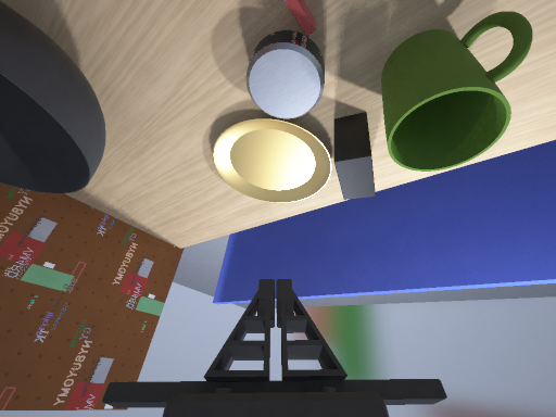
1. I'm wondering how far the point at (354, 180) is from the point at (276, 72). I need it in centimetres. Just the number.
15.5
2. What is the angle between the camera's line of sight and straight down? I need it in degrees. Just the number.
57
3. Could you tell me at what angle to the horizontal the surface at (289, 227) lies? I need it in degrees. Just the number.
90
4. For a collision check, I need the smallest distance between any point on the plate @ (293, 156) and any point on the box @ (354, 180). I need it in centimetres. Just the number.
1.5
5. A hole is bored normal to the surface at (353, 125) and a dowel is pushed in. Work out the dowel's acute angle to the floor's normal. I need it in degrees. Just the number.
90
